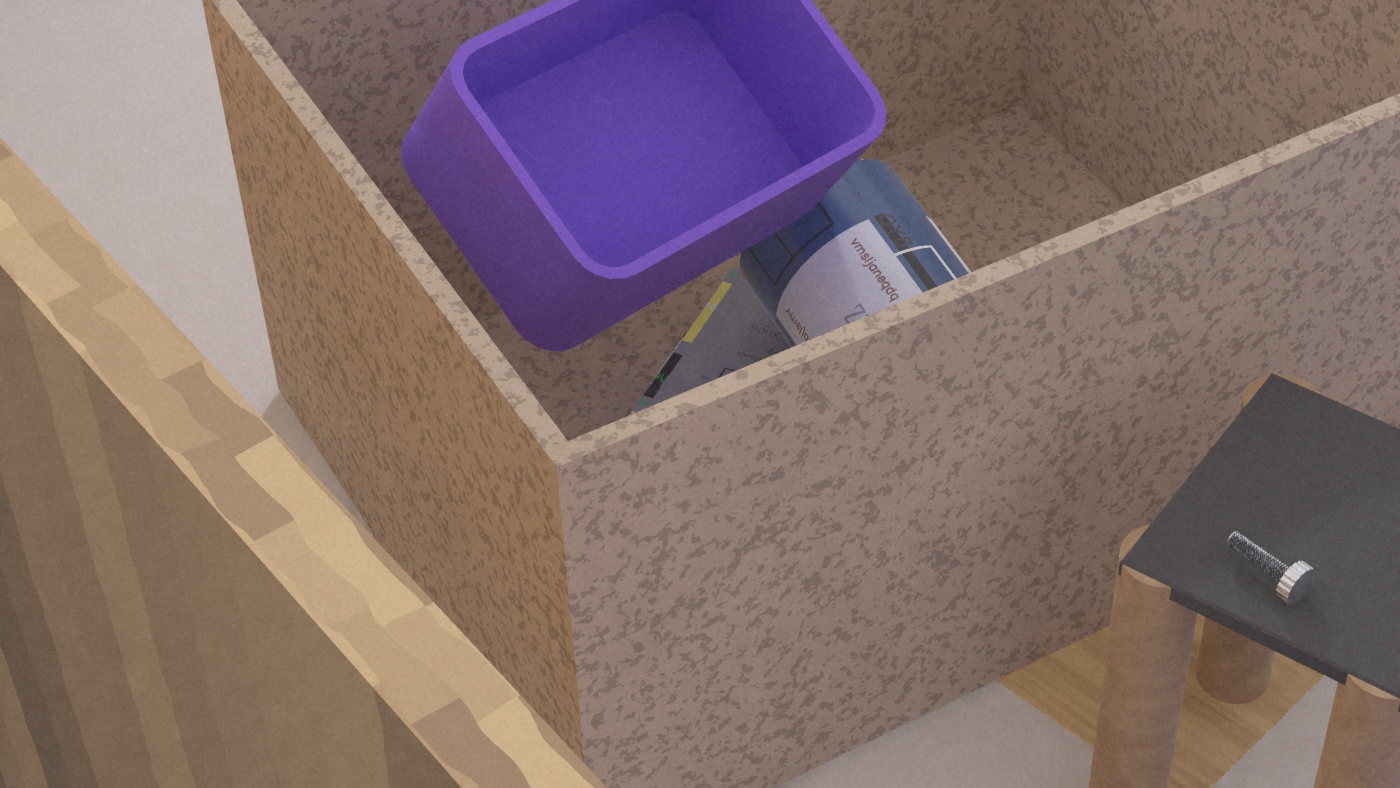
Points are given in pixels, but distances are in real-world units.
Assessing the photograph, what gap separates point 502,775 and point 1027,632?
0.583 m

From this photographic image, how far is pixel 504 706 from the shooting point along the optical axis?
0.471 meters

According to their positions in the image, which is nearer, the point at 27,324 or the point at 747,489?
the point at 27,324

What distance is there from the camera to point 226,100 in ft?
3.394

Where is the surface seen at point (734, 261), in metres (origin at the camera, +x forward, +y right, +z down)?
(1.205, 0.016, -0.061)

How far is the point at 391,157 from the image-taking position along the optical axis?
109.5 cm

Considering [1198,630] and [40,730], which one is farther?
[1198,630]

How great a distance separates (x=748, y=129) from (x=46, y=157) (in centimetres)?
40.6

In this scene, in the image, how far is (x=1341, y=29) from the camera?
1.028 m

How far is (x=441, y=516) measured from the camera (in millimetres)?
974

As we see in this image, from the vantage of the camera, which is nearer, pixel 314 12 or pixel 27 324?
pixel 27 324

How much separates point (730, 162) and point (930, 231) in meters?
0.087

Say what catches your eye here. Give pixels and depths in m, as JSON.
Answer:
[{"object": "bin", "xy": [633, 148], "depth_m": 1.032}]

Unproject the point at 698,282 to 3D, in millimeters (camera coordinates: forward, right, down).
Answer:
(1195, -1, -51)

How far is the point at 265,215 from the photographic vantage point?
3.443ft

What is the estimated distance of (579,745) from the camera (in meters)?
0.918

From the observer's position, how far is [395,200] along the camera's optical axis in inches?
43.76

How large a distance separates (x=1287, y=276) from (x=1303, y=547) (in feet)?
0.422
